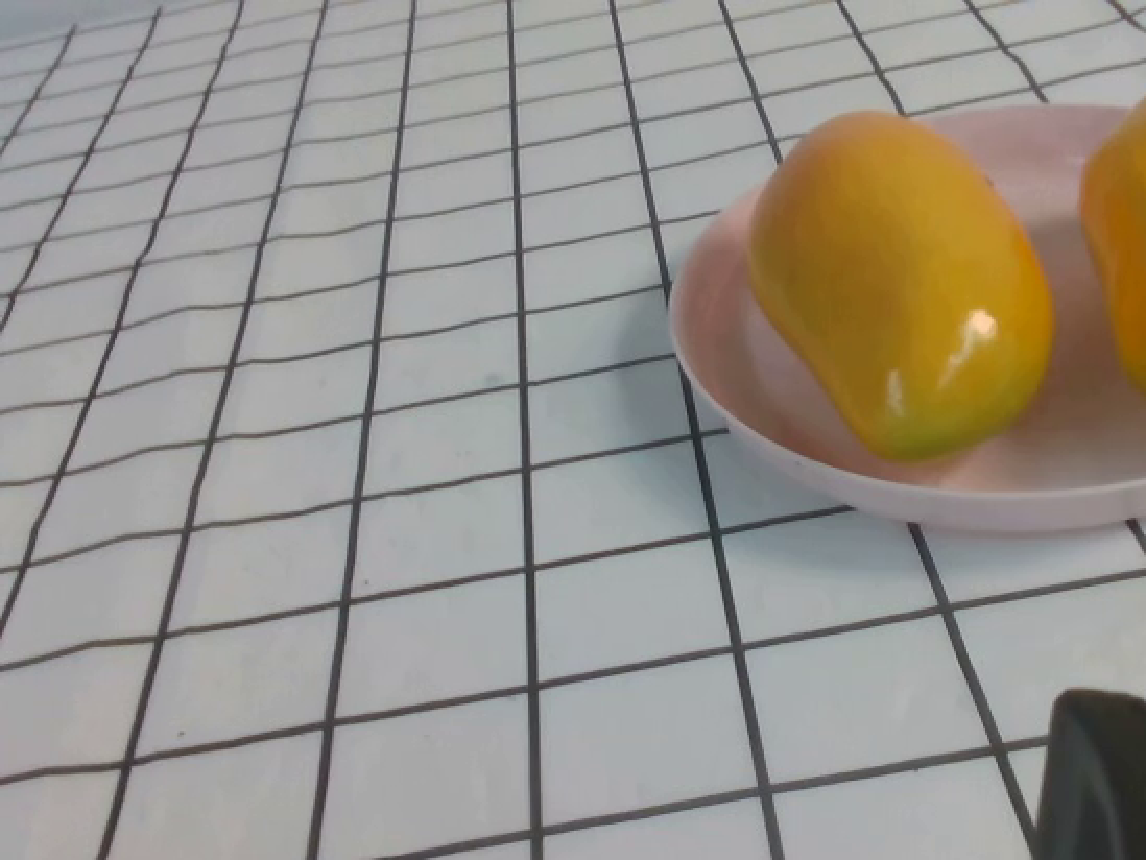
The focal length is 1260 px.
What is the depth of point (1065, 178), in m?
0.399
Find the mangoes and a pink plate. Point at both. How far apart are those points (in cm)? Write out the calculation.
Mangoes: at (898, 284), depth ≈ 29.5 cm
Pink plate: at (1005, 479), depth ≈ 30.6 cm
Offset in the image plane ≈ 5.3 cm
Depth offset = 30.6 - 29.5 = 1.1 cm
Straight-line distance = √(offset in the image plane² + depth offset²) = √(5.3² + 1.1²) = 5.4 cm
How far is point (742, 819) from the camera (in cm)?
25.4
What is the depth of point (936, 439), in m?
0.288
